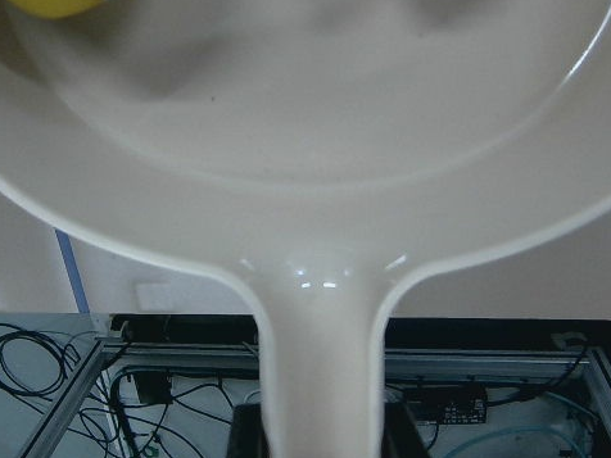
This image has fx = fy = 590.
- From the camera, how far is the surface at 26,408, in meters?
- Around 1.726 m
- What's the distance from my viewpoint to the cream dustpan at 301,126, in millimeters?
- Around 192 mm
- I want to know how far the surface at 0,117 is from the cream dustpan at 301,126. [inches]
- Around 3.5 in
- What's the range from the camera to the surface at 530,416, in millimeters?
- Around 1420 mm
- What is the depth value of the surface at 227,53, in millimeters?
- Around 190 mm
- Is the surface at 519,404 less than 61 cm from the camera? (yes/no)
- No
